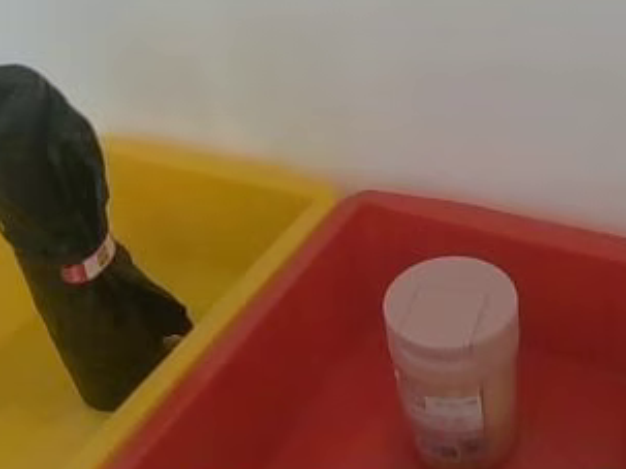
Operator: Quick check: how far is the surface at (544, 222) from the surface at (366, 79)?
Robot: Approximately 4.2 inches.
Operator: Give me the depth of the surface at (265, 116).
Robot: About 17.0 inches.
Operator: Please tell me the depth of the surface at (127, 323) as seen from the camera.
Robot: It's about 14.3 inches away.
